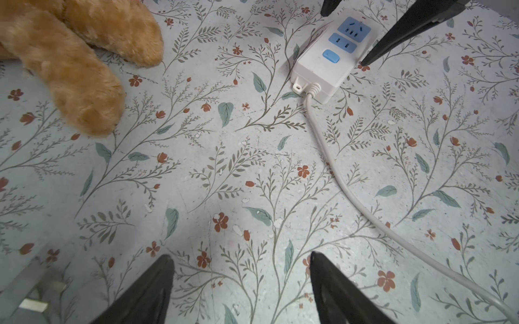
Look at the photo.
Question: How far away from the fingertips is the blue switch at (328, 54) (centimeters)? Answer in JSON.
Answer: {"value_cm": 23.8}

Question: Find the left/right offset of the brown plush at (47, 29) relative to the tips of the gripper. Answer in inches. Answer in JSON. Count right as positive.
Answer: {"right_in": -7.6}

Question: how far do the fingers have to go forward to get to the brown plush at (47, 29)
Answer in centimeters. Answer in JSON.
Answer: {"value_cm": 14.9}

